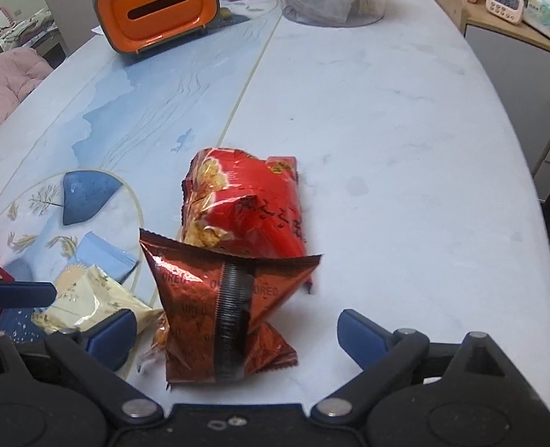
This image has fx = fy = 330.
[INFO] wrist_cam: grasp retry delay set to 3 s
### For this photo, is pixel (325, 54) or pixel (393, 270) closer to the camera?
pixel (393, 270)

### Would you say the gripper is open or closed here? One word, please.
Open

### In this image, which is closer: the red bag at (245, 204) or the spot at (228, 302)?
spot at (228, 302)

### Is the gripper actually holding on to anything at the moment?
No, it doesn't appear to be holding anything.

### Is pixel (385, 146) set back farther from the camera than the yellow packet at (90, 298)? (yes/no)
yes

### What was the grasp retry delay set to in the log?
3 s

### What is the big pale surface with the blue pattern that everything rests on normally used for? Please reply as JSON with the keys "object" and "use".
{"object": "table", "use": "holding things up at a handy height, such as for eating or working"}

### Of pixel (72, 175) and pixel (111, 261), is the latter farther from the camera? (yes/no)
no

